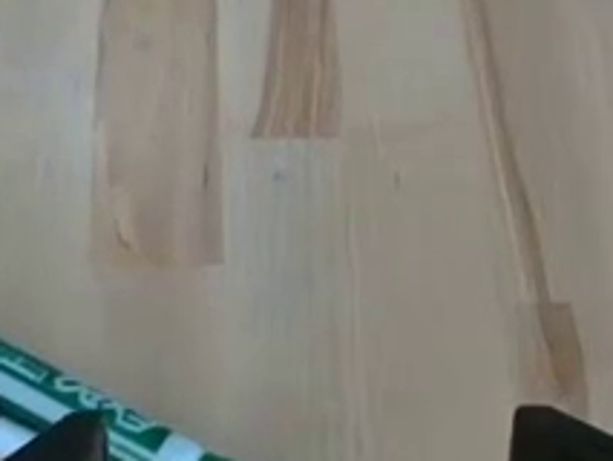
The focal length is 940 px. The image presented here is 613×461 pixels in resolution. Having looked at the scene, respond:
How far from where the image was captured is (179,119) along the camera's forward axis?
12.86 inches

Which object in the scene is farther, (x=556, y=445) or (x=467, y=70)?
(x=467, y=70)

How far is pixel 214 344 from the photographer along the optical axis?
286mm

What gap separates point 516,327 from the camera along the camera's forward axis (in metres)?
0.297

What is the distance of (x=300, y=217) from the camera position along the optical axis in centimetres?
31.1

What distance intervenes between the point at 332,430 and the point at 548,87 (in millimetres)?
151

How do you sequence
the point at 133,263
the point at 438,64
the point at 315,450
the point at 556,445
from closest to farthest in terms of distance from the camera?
the point at 556,445 → the point at 315,450 → the point at 133,263 → the point at 438,64

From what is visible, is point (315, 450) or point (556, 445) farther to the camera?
point (315, 450)

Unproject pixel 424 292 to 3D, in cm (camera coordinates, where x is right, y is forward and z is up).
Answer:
(3.7, 30.1, -2.0)

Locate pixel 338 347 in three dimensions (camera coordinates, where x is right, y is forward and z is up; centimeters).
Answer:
(0.9, 28.9, -3.6)

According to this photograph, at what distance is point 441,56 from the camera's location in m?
0.349

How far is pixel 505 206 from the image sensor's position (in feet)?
1.047

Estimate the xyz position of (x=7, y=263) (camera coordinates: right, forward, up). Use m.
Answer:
(-0.096, 0.294, -0.011)

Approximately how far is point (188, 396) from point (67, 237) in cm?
6.7

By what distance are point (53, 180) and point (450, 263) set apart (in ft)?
0.439

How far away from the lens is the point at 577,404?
286 millimetres

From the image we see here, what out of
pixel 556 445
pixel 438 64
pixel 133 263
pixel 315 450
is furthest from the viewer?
pixel 438 64

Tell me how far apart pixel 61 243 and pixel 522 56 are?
7.02 inches

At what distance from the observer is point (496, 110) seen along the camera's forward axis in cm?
33.9

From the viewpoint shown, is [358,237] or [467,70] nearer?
[358,237]

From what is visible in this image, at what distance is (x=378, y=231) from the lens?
1.018 ft

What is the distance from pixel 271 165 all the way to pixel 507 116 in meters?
0.086

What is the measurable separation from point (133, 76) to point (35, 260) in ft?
0.259
